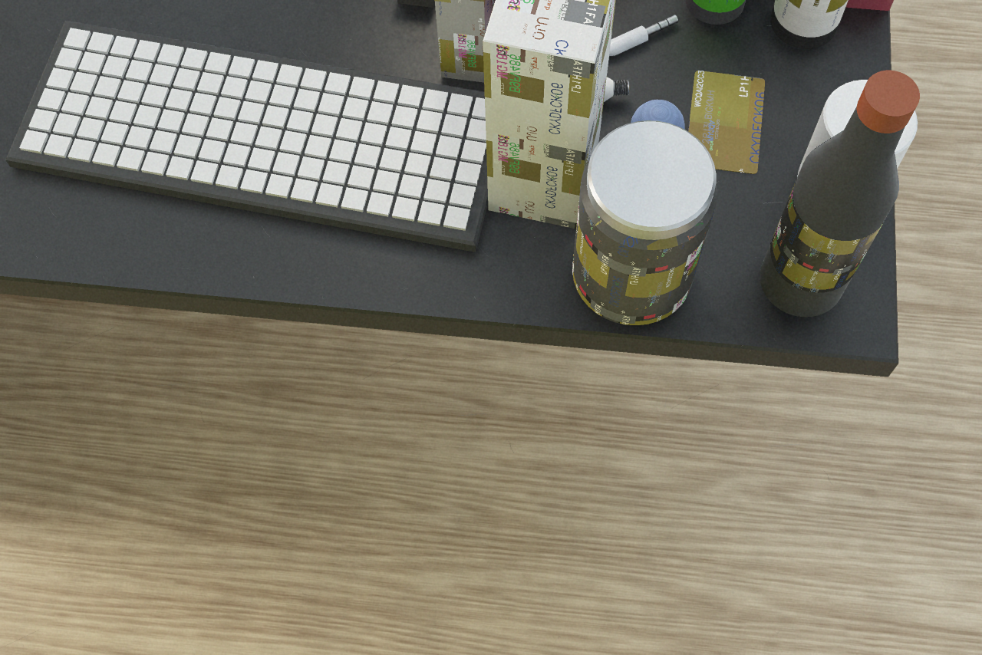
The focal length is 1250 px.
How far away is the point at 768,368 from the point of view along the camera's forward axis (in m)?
1.62

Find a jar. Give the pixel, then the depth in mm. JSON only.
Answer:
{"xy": [642, 221], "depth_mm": 755}

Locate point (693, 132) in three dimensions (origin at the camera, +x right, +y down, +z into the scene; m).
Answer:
(0.153, -0.147, 0.943)

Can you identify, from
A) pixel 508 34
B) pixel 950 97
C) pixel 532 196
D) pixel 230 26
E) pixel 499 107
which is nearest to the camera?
pixel 508 34

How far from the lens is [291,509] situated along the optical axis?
1.55m

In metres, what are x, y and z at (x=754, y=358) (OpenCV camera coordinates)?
(0.187, 0.022, 0.888)

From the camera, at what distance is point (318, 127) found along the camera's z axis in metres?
0.93

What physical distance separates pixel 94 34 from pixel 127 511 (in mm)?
756

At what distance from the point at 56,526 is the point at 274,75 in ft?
2.72

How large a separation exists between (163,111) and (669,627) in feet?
2.90

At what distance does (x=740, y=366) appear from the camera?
1.62 m

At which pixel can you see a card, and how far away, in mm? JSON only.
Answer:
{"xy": [728, 119], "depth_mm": 948}

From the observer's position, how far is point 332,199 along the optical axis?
2.972 ft

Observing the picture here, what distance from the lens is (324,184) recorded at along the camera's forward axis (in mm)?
911

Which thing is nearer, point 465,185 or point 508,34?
point 508,34

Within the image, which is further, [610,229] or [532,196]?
[532,196]

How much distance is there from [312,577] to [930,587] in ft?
2.44

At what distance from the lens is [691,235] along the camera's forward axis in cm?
77.2

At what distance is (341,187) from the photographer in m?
0.91
